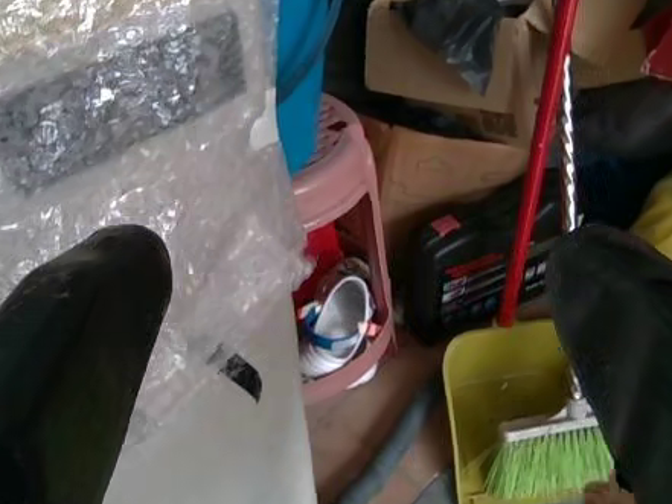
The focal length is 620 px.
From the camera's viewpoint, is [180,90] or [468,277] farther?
[468,277]

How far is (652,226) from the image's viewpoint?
0.961 meters

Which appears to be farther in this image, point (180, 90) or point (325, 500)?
point (325, 500)

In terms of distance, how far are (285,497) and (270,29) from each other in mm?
569

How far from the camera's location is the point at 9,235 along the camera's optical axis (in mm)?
292

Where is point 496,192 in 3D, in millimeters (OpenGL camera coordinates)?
(269, 102, -1042)

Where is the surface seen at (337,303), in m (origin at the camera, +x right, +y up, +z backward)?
(0.001, -0.082, -0.991)

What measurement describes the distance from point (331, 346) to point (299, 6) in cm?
52.1

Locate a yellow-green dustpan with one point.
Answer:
(506, 401)

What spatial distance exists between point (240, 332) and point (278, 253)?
60 mm

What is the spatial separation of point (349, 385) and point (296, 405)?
0.415 metres

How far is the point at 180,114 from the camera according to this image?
33.7 centimetres

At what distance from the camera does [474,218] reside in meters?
0.990

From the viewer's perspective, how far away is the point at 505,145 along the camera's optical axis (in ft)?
3.222

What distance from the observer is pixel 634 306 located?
0.078 meters

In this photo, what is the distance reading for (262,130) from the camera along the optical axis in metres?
0.386

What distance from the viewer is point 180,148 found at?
345mm

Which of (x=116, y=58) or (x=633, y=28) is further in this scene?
(x=633, y=28)

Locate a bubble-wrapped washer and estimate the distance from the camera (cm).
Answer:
(43, 121), 28.3 cm
